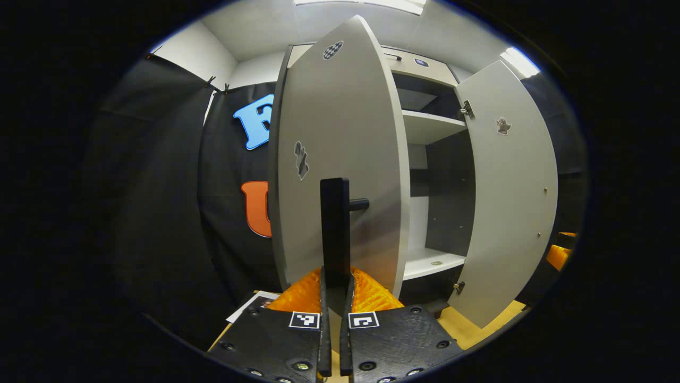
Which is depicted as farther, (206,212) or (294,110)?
(206,212)

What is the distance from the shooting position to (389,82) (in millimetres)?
115

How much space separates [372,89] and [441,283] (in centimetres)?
65.7

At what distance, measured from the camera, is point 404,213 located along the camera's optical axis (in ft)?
0.372

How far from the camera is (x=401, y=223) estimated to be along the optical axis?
4.45 inches

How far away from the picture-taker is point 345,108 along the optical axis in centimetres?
14.6

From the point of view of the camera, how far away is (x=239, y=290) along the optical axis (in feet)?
2.090

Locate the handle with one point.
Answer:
[336,229]

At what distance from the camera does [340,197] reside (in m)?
0.100

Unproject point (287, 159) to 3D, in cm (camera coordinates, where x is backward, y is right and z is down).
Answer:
(-25.4, -8.2, -6.1)

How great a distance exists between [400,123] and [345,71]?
0.104m

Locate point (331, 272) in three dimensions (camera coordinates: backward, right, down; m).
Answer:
(-0.106, -0.005, 0.061)

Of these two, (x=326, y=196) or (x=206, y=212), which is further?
(x=206, y=212)

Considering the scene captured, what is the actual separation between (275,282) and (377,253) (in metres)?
0.769

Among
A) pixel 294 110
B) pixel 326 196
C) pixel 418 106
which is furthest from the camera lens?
pixel 418 106

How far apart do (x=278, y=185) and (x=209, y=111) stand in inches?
33.47

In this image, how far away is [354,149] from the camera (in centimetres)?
14.0

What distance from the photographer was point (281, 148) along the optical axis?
27.2cm
